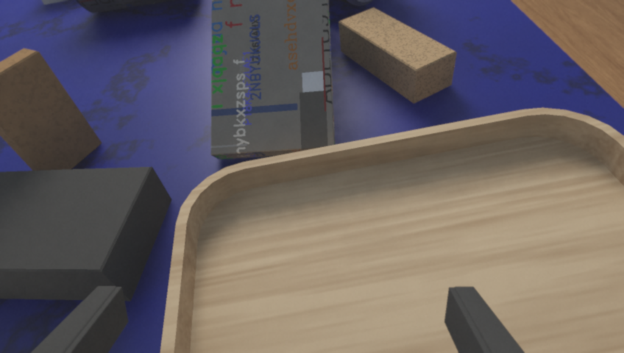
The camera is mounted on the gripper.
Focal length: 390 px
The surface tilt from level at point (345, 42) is 90 degrees.
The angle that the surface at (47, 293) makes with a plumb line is 0 degrees.
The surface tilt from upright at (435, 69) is 0 degrees.
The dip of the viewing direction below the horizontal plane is 47 degrees.
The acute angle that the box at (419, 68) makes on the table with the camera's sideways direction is 60 degrees.
